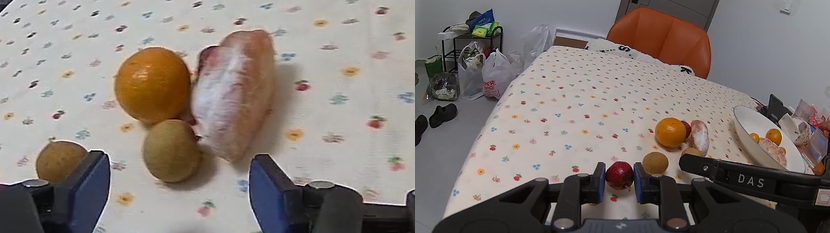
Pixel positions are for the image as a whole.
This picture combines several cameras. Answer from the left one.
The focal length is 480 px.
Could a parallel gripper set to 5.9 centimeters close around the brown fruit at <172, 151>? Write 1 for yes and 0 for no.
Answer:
1
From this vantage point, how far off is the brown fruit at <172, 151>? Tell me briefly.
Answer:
Roughly 20.1 centimeters.
